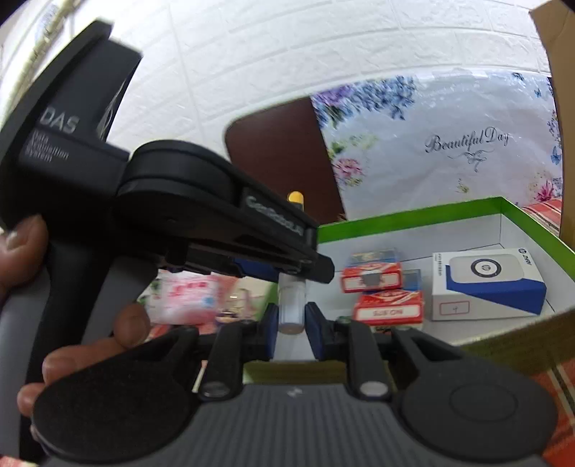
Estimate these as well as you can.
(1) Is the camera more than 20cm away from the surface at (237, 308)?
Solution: Yes.
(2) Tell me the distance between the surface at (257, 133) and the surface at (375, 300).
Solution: 32.4cm.
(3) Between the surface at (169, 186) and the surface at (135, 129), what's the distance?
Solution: 54.0cm.
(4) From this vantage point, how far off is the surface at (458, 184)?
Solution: 36.9cm.
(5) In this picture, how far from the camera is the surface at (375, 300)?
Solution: 22.2cm.
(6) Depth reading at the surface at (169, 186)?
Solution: 6.5cm.
